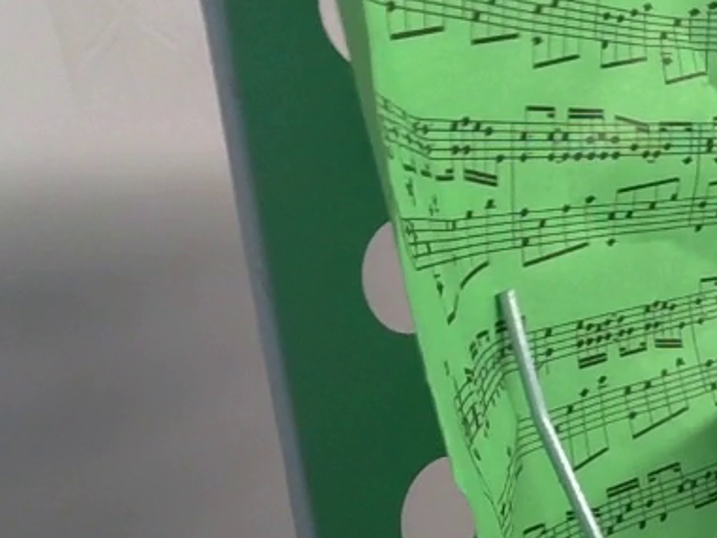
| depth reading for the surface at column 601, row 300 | 15 cm |
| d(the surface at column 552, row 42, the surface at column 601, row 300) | 5 cm |
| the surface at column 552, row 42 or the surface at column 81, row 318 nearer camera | The surface at column 552, row 42 |
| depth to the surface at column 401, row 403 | 13 cm |
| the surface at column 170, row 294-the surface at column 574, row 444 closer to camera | The surface at column 574, row 444 |
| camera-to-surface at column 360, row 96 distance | 12 cm |
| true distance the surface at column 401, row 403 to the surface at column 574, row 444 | 5 cm |
